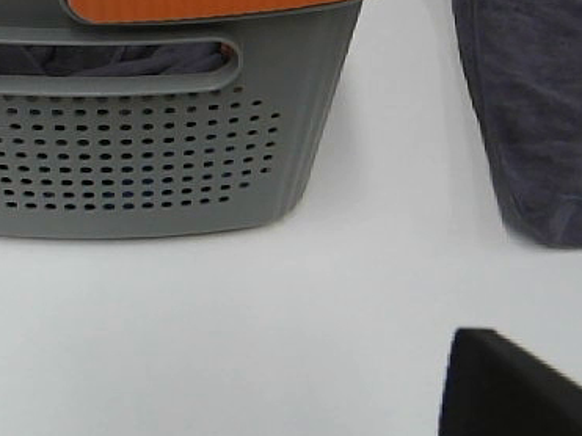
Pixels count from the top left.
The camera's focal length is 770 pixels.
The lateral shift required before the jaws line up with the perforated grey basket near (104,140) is three centimetres to the left.
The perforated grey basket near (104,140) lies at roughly thirty-seven centimetres from the camera.
